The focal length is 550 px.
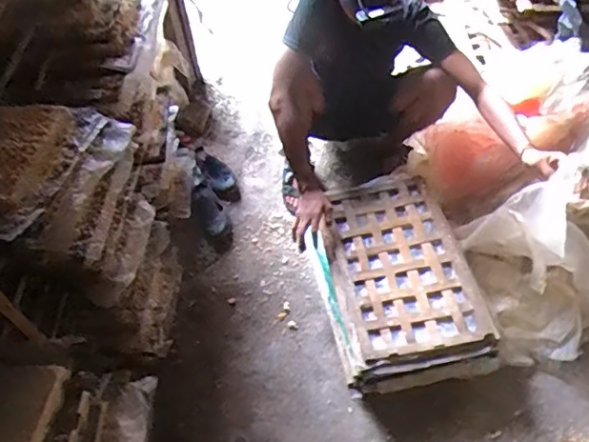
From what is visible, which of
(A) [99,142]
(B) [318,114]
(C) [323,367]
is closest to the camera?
(A) [99,142]

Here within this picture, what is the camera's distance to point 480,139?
152.7 centimetres

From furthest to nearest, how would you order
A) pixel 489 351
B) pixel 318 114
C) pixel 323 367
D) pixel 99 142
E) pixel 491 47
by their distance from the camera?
pixel 491 47 → pixel 318 114 → pixel 323 367 → pixel 489 351 → pixel 99 142

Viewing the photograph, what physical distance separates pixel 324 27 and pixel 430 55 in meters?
0.318

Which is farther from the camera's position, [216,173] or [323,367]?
[216,173]

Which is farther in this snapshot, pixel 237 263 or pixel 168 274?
pixel 237 263

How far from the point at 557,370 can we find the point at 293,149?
883 millimetres

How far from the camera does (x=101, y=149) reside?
103.1 centimetres

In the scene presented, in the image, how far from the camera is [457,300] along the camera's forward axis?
52.70 inches

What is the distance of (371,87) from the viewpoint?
1.714 m

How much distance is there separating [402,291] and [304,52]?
0.659 meters

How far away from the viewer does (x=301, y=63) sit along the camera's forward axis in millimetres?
1421

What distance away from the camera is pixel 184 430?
4.499ft

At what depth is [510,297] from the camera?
4.809 ft

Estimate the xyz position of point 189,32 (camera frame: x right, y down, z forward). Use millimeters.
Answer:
(-349, -624, 1820)

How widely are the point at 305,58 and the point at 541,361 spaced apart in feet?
3.237

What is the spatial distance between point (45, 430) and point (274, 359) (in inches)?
26.62

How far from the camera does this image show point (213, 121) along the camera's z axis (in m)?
1.914

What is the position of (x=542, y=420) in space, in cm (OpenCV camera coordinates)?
(60.8, 48.9, 134.6)

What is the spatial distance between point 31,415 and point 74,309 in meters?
0.253

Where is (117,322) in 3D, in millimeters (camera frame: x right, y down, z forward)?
(-399, 229, 1241)

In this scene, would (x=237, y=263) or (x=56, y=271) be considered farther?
(x=237, y=263)

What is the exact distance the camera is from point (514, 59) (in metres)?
1.558
